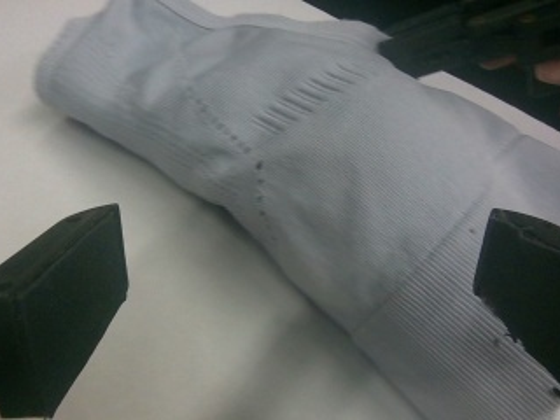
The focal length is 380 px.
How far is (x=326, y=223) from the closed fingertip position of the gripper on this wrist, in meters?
0.046

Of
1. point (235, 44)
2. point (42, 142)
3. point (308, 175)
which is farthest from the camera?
point (42, 142)

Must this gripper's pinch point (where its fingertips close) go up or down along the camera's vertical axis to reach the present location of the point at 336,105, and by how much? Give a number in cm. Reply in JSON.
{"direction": "up", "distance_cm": 4.6}

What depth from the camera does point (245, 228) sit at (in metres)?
0.188

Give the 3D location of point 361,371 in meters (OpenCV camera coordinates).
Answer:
(0.037, 0.074, 0.173)

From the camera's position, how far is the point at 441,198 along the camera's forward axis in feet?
0.472

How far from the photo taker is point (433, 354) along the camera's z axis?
0.465 feet

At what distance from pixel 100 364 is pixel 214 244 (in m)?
0.076

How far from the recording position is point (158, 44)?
0.665 feet

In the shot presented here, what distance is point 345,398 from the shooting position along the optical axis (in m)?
0.165

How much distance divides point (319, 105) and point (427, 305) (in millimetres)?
90

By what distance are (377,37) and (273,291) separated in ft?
0.471

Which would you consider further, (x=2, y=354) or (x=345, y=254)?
(x=345, y=254)

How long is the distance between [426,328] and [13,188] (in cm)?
20.8

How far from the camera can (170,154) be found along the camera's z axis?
19.1 cm

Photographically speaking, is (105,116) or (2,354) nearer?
(2,354)

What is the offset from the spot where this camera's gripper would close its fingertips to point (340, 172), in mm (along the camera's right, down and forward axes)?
(18, -17, 41)

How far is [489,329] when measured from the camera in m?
0.132

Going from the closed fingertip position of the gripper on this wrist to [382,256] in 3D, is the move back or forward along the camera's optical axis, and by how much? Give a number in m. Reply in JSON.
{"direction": "forward", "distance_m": 0.034}

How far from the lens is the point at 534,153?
15.7 centimetres

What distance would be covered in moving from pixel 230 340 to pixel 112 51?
162 mm

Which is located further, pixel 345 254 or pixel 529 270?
pixel 345 254

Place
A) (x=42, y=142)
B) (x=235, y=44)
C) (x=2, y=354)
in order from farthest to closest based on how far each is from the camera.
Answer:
(x=42, y=142)
(x=235, y=44)
(x=2, y=354)

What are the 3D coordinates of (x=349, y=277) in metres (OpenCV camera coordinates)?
(0.028, 0.027, 0.154)

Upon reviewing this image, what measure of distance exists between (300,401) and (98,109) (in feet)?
0.573

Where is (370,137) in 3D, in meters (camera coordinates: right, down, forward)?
(0.036, -0.029, 0.153)

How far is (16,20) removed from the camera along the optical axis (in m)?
0.282
